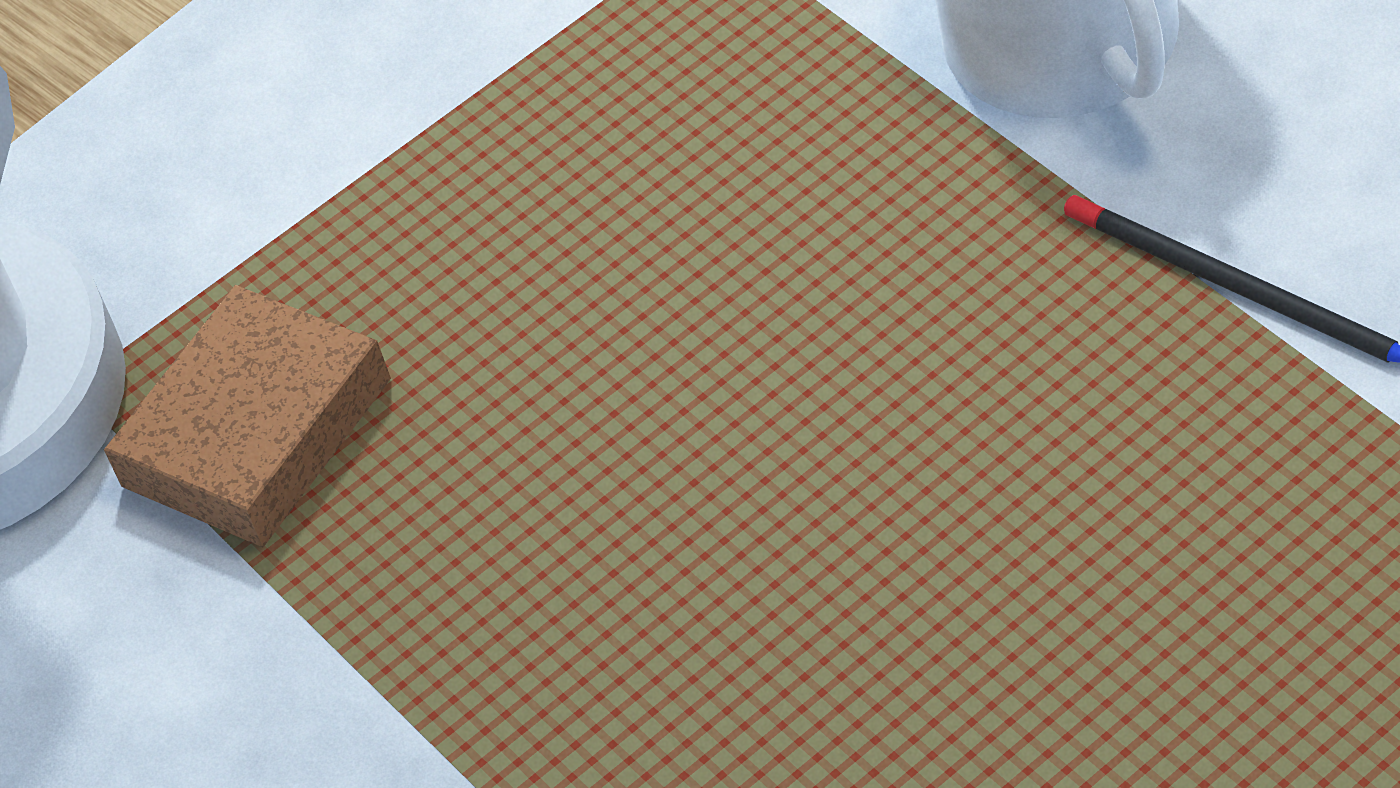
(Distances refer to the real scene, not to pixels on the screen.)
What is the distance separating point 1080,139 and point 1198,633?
22.8 cm

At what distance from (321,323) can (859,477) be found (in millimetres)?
209

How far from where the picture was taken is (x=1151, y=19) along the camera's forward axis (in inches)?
51.03

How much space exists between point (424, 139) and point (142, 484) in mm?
189

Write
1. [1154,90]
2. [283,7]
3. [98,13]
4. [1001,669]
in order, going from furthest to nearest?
[98,13] → [283,7] → [1154,90] → [1001,669]

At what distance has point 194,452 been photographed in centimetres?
130.9

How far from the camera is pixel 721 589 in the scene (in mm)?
1266

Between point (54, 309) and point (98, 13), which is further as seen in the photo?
point (98, 13)

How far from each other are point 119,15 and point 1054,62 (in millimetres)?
1242

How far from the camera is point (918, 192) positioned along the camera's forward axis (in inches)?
53.66

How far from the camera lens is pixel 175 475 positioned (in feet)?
4.279

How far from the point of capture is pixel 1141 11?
1.294 metres

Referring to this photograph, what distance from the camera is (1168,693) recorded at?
1212mm

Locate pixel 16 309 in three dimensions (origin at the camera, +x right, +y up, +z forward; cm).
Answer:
(-25.0, 3.1, 133.5)

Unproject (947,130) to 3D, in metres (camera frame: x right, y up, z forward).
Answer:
(0.094, 0.100, 1.379)

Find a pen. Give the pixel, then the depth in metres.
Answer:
(1233,279), 1.304 metres

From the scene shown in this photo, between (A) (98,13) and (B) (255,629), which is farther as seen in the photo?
(A) (98,13)

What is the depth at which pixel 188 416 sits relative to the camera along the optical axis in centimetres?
132.0
